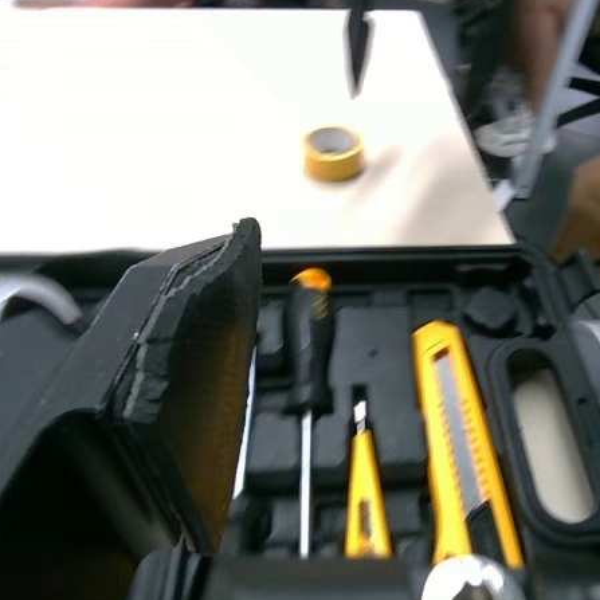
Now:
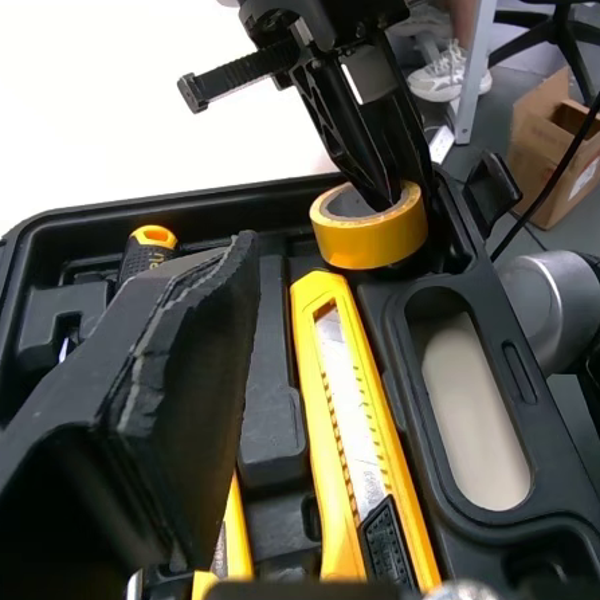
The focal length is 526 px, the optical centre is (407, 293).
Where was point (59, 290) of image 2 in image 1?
hidden
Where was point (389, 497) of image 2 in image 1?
[488, 501]
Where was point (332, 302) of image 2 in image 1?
[447, 349]
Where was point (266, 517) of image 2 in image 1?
[398, 502]
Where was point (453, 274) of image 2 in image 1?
[541, 340]
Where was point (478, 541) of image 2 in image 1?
[552, 543]
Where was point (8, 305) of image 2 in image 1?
hidden
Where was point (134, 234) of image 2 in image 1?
[300, 275]
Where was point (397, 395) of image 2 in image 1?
[495, 427]
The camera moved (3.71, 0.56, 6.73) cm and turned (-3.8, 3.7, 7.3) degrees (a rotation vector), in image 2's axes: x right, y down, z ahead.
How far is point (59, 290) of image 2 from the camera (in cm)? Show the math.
In image 1: hidden, so can't triangulate
Depth ≈ 22.2 cm
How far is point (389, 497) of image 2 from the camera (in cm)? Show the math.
In image 1: (488, 501)
Lens distortion: small
Corrected for the turn = (488, 501) rotated by (3.8, -3.7, -7.3) degrees = (475, 451)
Shift in x = 475 − 389 = 86 px
Pixels from centre = 475 − 407 = 68 px
Depth = (focal length × move right − pixels from centre × move ahead) / shift = (526 × 3.71 − 68 × 6.73) / 86 = (1951.46 − 457.64) / 86 = 1493.82 / 86 = 17.4 cm
